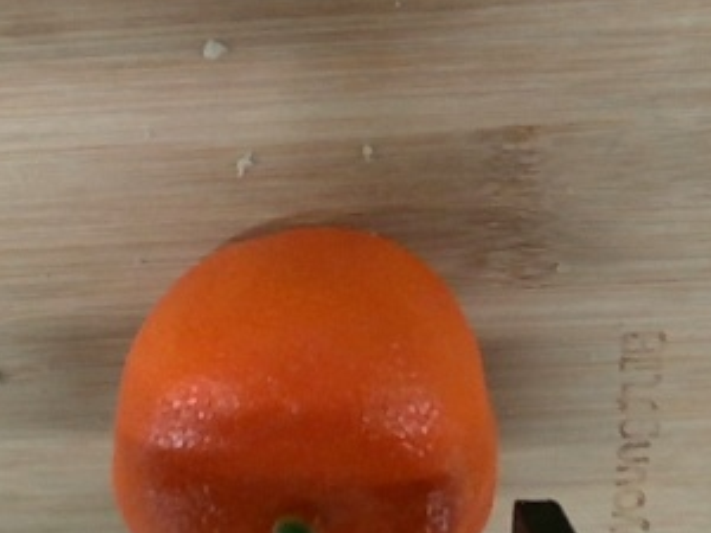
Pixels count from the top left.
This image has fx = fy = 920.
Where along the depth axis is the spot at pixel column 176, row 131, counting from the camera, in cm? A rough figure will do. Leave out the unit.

19

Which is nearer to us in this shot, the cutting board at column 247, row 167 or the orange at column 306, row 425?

orange

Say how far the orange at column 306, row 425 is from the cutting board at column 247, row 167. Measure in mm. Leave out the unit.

61

